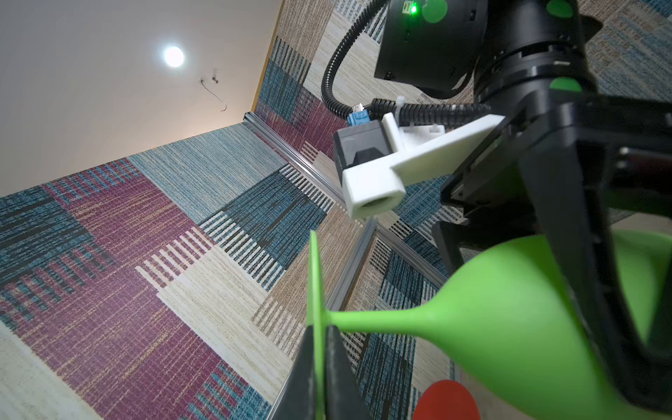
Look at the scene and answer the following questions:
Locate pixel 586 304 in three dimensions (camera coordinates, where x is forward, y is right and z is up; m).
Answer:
(0.078, 0.088, -0.031)

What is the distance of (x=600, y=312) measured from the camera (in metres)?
0.07

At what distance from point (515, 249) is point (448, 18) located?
0.13 m

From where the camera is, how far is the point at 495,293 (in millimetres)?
96

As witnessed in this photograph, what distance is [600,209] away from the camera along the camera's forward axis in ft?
0.25

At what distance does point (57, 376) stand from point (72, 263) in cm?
15.3

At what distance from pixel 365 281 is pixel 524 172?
643 millimetres

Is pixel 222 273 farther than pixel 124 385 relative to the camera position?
Yes

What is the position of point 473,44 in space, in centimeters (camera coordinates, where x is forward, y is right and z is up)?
(14.6, 9.4, 9.2)

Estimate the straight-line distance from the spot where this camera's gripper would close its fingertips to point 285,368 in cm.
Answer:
44.5

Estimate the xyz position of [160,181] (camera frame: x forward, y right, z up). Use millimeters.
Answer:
(539, -371, 46)

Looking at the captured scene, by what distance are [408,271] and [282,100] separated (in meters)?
0.69

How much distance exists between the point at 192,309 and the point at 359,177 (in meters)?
0.45

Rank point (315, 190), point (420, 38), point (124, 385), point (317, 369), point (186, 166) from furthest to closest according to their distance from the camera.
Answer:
point (315, 190) > point (186, 166) > point (124, 385) > point (420, 38) > point (317, 369)

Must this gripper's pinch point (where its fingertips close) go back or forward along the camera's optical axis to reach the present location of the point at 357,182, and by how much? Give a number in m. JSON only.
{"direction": "forward", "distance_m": 0.029}

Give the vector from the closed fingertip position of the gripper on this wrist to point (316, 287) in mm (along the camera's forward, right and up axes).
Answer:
(-6, -2, 21)

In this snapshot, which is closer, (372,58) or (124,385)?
(124,385)

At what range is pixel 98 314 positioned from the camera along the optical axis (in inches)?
14.26

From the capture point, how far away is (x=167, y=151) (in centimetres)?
59.8

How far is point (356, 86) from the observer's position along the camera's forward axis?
0.66m

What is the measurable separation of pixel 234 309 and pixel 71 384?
22.3 cm

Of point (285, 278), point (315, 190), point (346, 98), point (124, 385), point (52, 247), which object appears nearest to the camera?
point (124, 385)

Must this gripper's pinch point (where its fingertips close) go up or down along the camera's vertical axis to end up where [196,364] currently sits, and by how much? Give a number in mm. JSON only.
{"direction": "down", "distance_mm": 199}

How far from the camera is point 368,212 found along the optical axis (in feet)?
0.44

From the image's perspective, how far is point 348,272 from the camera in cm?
60.4

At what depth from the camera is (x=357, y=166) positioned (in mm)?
125
